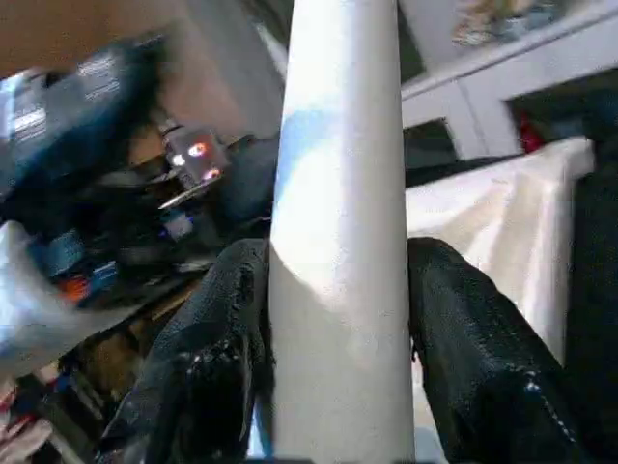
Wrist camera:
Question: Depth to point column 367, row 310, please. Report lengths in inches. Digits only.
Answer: 3.3

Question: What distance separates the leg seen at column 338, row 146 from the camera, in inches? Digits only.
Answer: 3.8

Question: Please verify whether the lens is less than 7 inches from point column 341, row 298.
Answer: yes

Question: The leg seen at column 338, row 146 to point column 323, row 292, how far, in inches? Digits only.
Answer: 1.5

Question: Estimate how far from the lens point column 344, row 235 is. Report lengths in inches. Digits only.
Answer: 3.4

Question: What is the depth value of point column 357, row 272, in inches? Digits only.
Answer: 3.3

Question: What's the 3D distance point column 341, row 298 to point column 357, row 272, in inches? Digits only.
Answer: 0.3

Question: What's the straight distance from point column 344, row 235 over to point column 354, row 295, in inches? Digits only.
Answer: 0.5

